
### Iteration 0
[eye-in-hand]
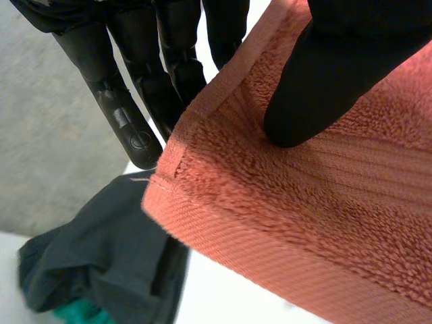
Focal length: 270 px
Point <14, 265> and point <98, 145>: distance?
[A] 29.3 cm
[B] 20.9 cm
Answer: [A]

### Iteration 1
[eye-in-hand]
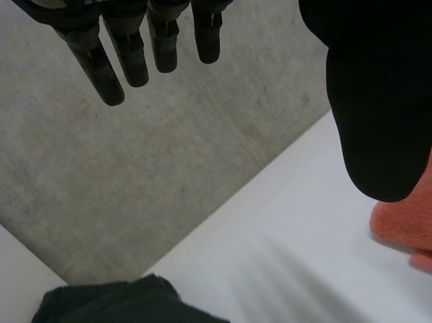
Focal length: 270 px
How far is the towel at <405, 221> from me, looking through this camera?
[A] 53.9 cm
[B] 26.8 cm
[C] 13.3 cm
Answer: [B]
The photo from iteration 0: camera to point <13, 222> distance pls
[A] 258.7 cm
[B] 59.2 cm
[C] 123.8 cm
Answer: [B]
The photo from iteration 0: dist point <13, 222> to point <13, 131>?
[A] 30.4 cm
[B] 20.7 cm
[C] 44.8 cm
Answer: [B]

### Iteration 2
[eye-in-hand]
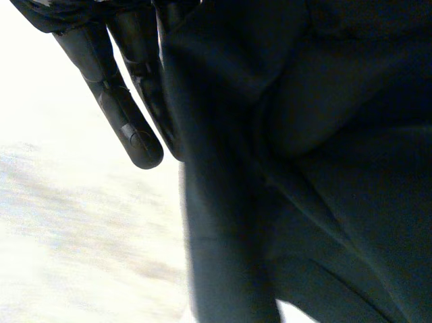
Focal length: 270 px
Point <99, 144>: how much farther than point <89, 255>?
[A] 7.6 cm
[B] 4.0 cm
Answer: [A]
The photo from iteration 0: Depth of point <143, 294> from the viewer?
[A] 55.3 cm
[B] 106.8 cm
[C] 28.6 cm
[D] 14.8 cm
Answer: [C]
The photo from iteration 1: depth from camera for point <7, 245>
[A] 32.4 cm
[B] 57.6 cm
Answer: [B]
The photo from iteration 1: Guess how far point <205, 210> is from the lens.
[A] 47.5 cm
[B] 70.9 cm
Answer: [B]
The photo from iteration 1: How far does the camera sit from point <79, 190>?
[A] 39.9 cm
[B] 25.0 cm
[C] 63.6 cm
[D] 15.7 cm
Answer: [C]
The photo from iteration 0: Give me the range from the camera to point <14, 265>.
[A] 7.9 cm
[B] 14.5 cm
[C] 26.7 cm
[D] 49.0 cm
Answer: [D]
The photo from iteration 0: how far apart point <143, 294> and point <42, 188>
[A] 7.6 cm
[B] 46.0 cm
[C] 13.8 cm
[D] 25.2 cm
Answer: [B]
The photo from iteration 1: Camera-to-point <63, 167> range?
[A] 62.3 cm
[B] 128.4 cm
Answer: [A]
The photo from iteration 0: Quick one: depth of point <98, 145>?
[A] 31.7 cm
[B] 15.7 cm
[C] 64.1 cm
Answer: [C]
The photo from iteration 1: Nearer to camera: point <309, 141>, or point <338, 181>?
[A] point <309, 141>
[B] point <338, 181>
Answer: [B]
